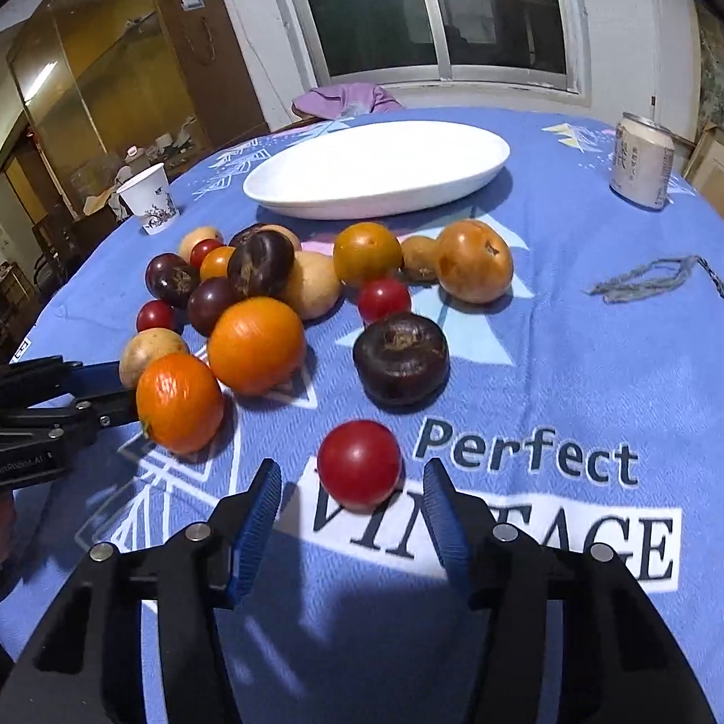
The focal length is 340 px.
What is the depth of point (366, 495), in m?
0.113
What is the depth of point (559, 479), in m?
0.109
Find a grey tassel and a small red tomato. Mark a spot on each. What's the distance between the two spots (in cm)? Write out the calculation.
Grey tassel: at (641, 284), depth: about 15.6 cm
Small red tomato: at (360, 463), depth: about 11.2 cm
Difference across the image: about 20.3 cm
Depth difference = 15.6 - 11.2 = 4.4 cm
Distance = sqrt(difference across the image^2 + depth difference^2) = sqrt(20.3^2 + 4.4^2) = 20.8 cm
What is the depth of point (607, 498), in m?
0.100
